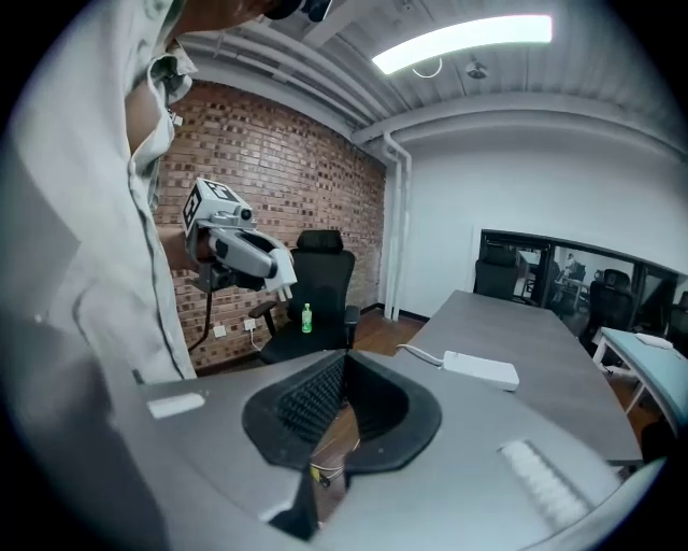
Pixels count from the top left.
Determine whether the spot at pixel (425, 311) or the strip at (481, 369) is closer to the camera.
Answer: the strip at (481, 369)
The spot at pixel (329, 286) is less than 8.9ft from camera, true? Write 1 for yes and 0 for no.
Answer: 1
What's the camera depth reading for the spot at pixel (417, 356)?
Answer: 1.4ft
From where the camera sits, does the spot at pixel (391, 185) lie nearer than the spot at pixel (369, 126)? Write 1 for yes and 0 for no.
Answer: 0
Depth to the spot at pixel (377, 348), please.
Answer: 5.2ft
